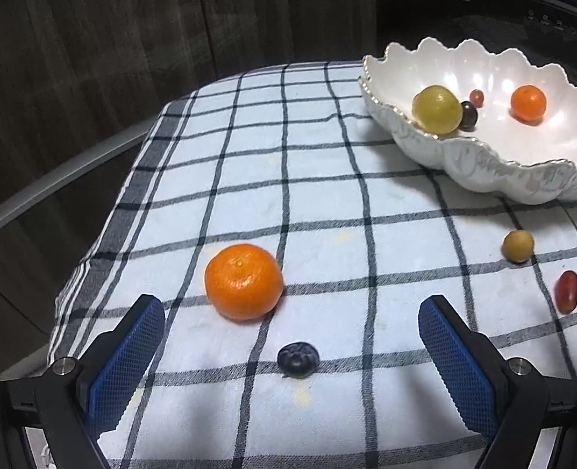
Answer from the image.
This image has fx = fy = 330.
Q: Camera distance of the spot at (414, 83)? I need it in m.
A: Depth: 0.337m.
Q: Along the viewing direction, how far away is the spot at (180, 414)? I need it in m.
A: Estimated at 0.150m.
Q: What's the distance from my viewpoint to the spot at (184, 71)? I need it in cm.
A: Close to 50.1cm.
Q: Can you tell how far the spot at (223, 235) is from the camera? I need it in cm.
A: The spot at (223, 235) sits about 23.9cm away.
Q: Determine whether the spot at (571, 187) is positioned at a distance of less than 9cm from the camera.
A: No.
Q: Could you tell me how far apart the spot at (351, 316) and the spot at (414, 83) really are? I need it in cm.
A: About 29.3cm apart.
